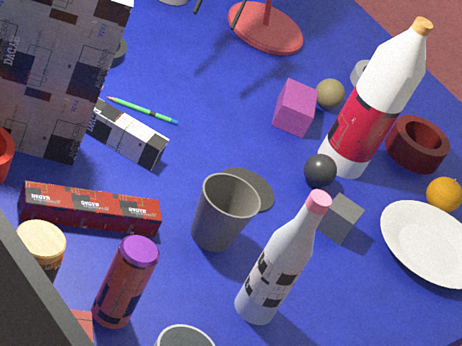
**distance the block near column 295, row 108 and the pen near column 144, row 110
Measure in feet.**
0.9

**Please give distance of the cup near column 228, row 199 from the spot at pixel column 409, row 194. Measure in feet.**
1.4

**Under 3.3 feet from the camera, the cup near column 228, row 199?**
No

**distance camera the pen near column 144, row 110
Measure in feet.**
5.5

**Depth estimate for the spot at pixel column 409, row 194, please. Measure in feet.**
5.9

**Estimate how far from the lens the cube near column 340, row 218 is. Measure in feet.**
5.3

